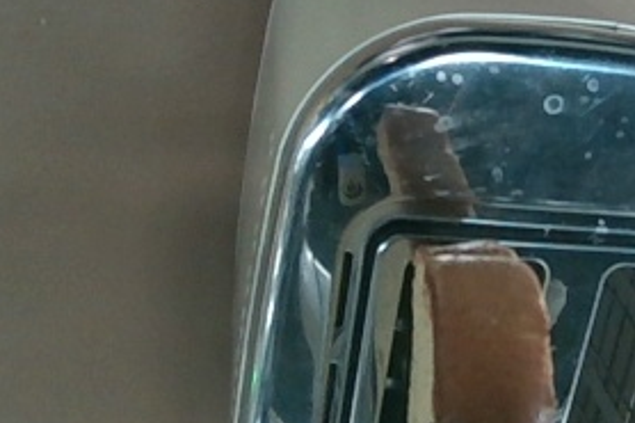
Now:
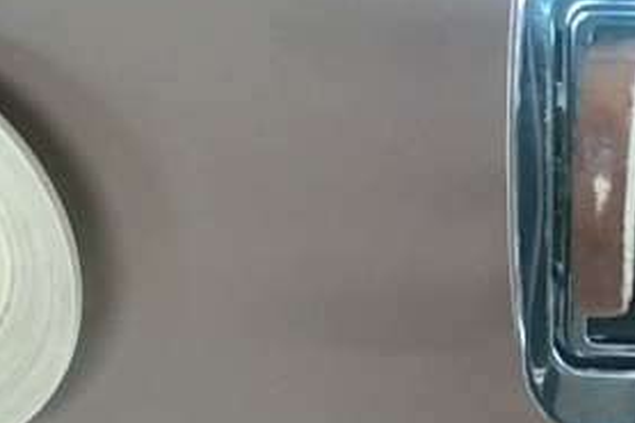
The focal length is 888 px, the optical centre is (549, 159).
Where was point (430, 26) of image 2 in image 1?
[83, 82]
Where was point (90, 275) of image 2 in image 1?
out of view
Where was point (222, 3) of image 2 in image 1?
out of view
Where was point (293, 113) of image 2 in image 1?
out of view
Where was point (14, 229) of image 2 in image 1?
out of view
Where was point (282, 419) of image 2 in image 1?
out of view
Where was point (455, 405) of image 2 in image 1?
out of view
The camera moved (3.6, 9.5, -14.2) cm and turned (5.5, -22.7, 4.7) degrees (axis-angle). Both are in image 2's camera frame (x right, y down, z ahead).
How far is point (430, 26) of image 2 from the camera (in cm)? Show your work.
In image 1: (83, 82)
Lens distortion: small
Without the rotation = (83, 82) rotated by (-5.5, 22.7, -4.7) degrees = (471, 193)
Shift in y = 193 - 26 = 167 px
Pixels from centre = 193 - 159 = 34 px
Depth = (focal length * move down - pixels from centre * move ahead) / shift = (888 * 9.5 - 34 * (-14.2)) / 167 = (8436 - (-482.8)) / 167 = 8918.8 / 167 = 53.4 cm
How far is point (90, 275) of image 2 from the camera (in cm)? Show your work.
In image 1: out of view, so can't triangulate
Depth ≈ 59.9 cm
